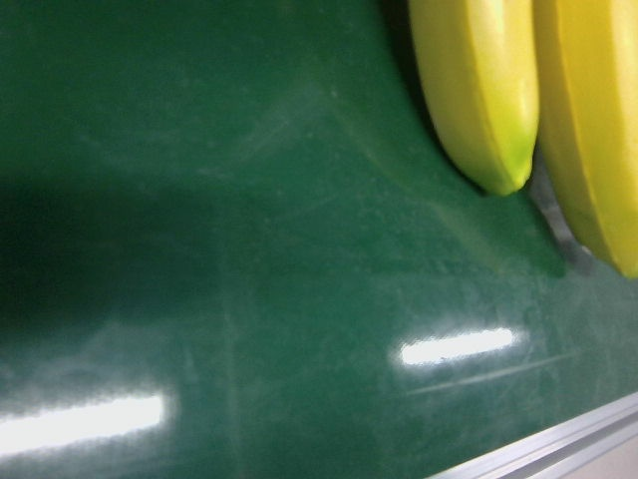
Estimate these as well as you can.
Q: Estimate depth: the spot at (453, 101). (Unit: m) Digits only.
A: 0.142
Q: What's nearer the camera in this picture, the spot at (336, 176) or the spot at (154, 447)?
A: spot at (154, 447)
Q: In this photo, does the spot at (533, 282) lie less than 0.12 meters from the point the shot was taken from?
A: No.
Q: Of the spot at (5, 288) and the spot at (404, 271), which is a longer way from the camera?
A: spot at (404, 271)
